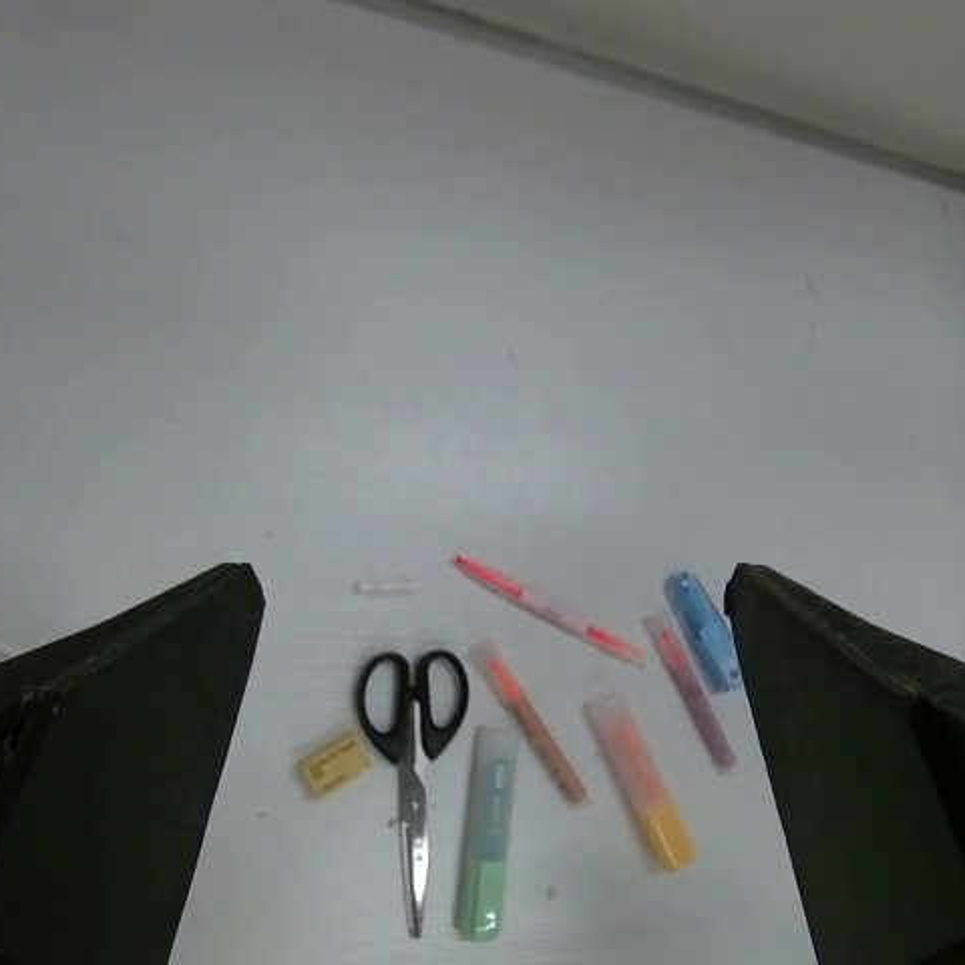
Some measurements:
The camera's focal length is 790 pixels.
Q1. If the gripper slid straight sideways into the black-handled scissors at (x=413, y=708), which side of the black-handled scissors at (x=413, y=708), as the camera sees it, would take the hit, right or left?
(a) right
(b) left
A1. a

Q2. A gripper heading camera-right to come level with the black-handled scissors at (x=413, y=708) halts here. Which error is this, stopped short or overshot?
(a) overshot
(b) stopped short
A2. a

